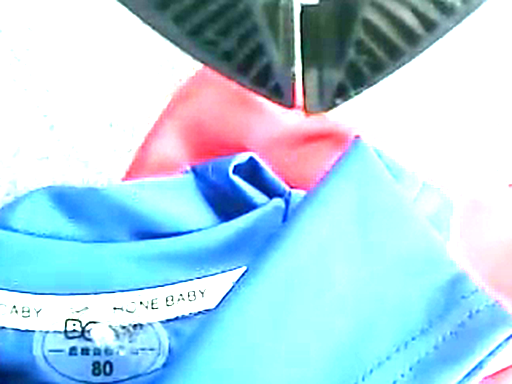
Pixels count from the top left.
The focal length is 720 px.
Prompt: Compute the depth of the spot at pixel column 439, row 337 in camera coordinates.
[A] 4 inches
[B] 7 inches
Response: [B] 7 inches

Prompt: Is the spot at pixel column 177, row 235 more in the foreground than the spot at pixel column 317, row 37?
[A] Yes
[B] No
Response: [B] No

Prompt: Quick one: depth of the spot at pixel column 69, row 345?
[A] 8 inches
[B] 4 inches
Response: [A] 8 inches

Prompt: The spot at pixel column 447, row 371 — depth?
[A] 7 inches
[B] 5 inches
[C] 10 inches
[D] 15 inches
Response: [A] 7 inches

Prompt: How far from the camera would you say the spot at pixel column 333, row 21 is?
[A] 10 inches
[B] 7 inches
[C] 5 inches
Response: [C] 5 inches

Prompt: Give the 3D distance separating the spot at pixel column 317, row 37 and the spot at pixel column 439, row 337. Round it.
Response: 4 inches

